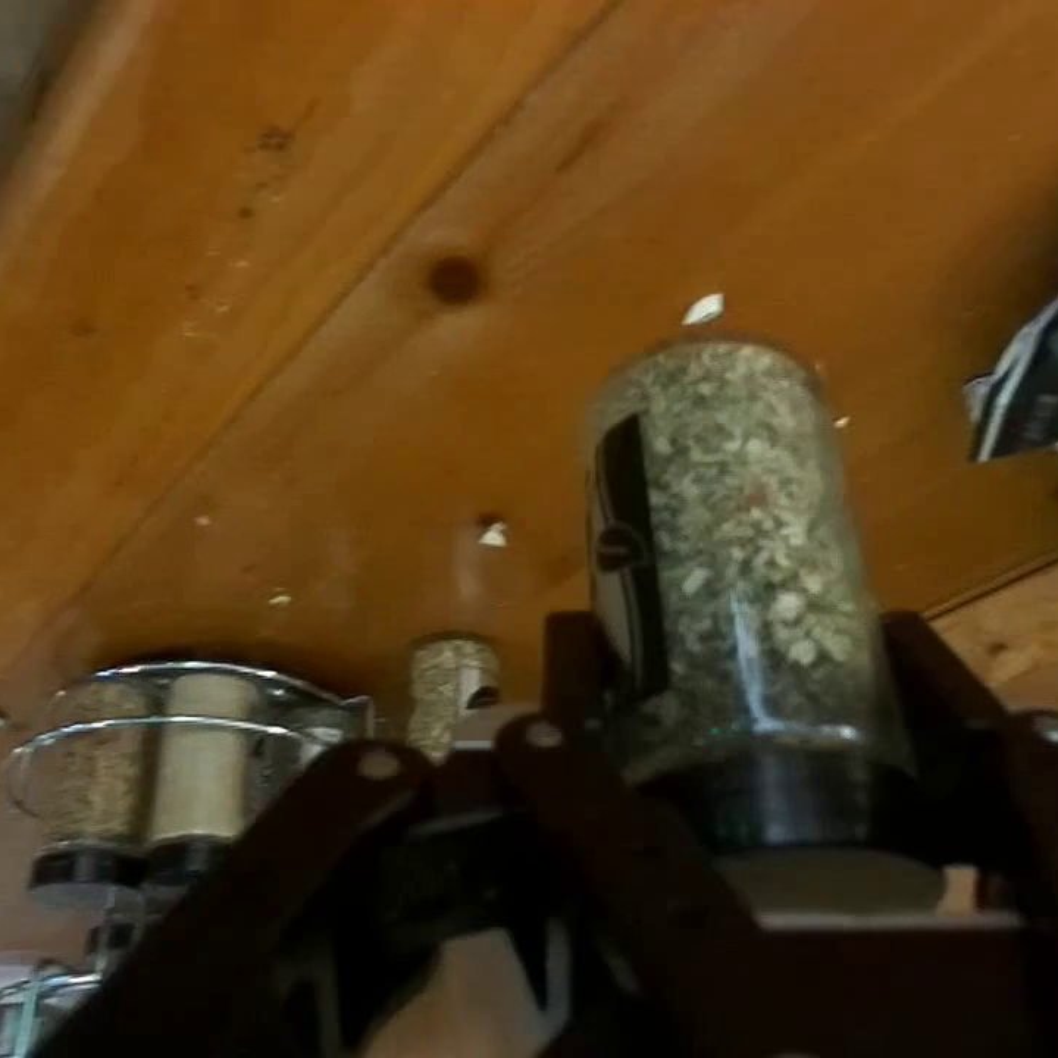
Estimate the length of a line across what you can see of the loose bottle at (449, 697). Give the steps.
Actual span ≈ 3.9 cm
Endpoints: (408, 696), (495, 699)
Span in pixels = √((495 − 408)² + (699 − 696)²) = 87 px
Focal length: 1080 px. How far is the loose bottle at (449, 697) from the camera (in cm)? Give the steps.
Distance from the camera = focal length × actual span ÷ span in pixels = 1080 × 3.9 ÷ 87 = 48.4 cm
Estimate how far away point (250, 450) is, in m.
0.377
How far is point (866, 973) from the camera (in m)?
0.089
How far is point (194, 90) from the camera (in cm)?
25.9
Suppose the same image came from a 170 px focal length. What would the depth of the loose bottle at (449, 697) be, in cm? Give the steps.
Distance from the camera = focal length × actual span ÷ span in pixels = 170 × 3.9 ÷ 87 = 7.6 cm
